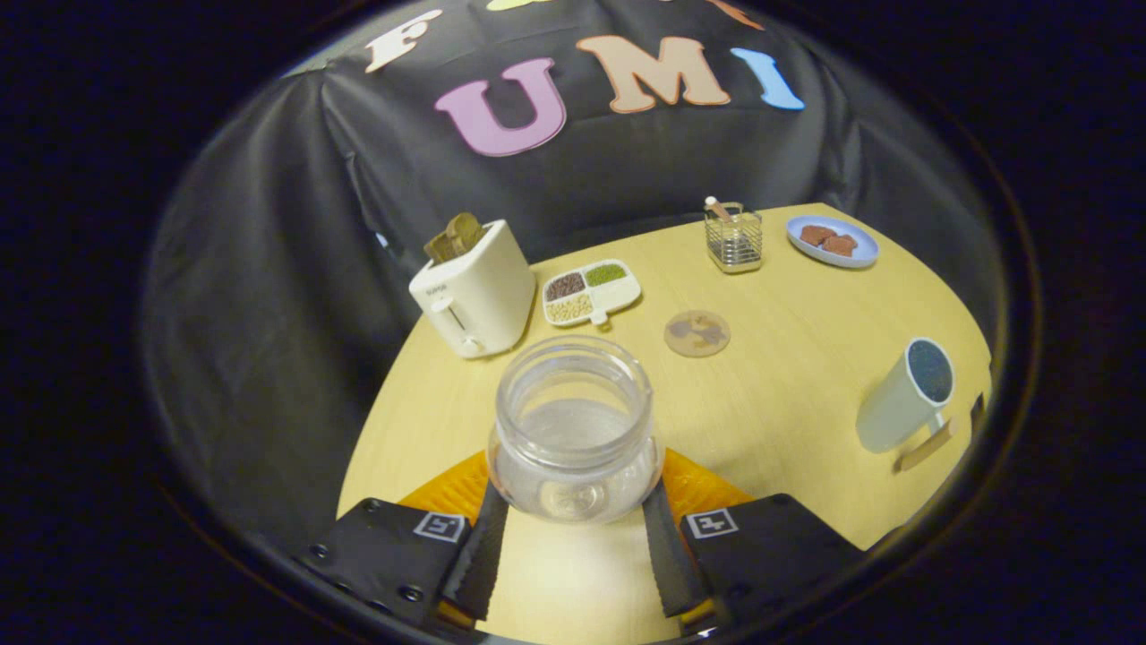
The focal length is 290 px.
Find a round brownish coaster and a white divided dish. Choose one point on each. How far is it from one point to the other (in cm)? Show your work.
Round brownish coaster: at (698, 334), depth: about 34.7 cm
White divided dish: at (591, 303), depth: about 44.5 cm
Gap across the image: about 14.2 cm
Depth gap = 44.5 - 34.7 = 9.8 cm
Total distance = sqrt(gap across the image^2 + depth gap^2) = sqrt(14.2^2 + 9.8^2) = 17.3 cm
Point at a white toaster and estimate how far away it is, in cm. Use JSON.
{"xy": [471, 292], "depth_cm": 36.3}
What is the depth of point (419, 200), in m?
0.602
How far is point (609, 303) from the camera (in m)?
0.432
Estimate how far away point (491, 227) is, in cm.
44.5
